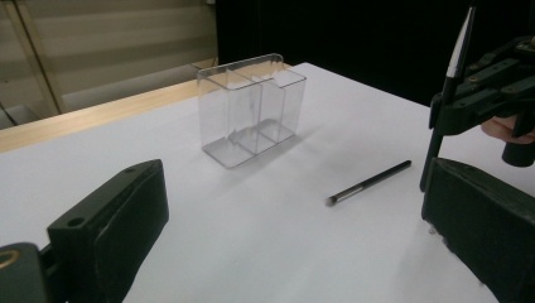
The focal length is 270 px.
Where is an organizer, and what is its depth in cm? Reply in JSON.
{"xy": [251, 91], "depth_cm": 28.2}
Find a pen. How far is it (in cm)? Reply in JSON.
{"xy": [389, 173], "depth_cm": 33.6}
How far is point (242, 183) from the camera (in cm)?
30.4
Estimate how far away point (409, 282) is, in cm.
22.8
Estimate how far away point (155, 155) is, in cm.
32.7
